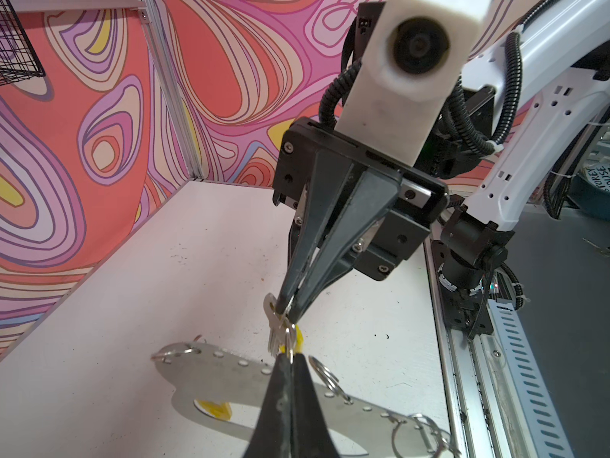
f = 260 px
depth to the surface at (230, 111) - 0.744 m
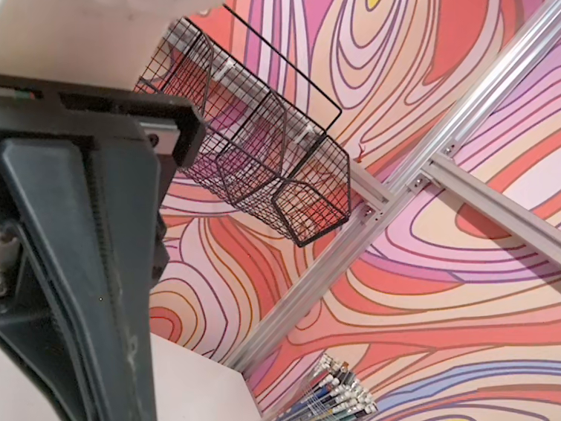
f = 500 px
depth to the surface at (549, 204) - 0.772 m
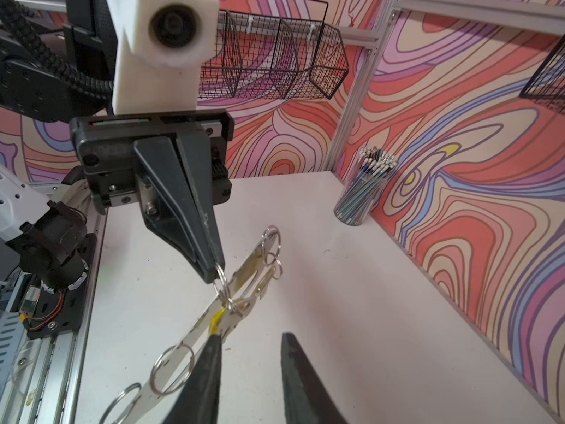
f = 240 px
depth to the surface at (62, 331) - 0.327 m
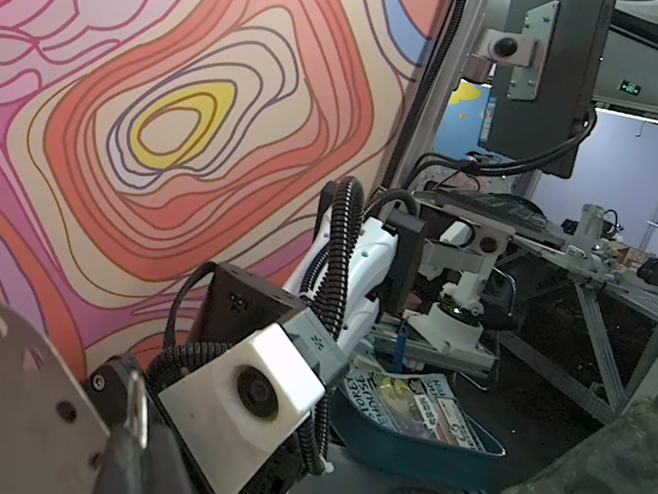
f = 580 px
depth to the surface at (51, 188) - 0.663 m
